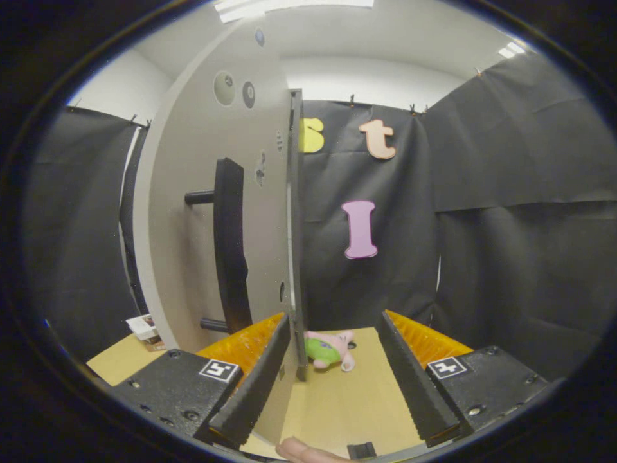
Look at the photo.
Is the point at [333, 360] more in the foreground than the point at [372, 87]? -> yes
How far does the camera sit from the point at [493, 216]? -> 512 mm
Now determine: the point at [454, 146] or the point at [412, 376], which is farther from the camera? -> the point at [454, 146]
Range to the point at [481, 193]? -> 563 mm
what depth is the point at [462, 163] at -> 645 mm
Measure how far the point at [481, 193] and the point at [454, 146] are from each other. -> 294 mm
